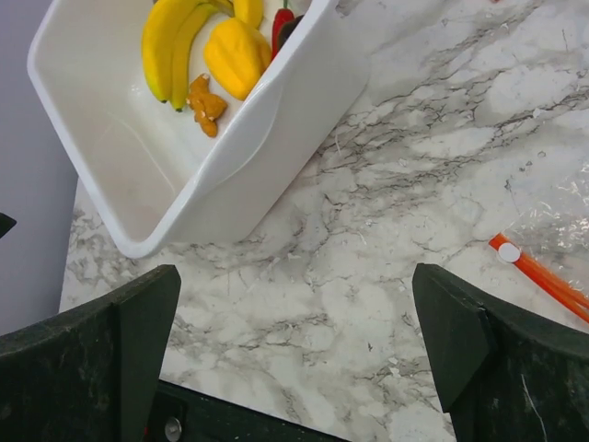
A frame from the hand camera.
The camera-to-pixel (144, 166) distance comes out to 52.8 cm.
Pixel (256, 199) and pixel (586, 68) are 31.6 cm apart.
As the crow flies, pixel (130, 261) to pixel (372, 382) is 41.2 cm.
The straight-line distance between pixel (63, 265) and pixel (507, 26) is 78.3 cm.
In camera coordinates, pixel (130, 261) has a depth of 61.5 cm.
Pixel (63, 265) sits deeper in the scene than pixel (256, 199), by 33.1 cm.
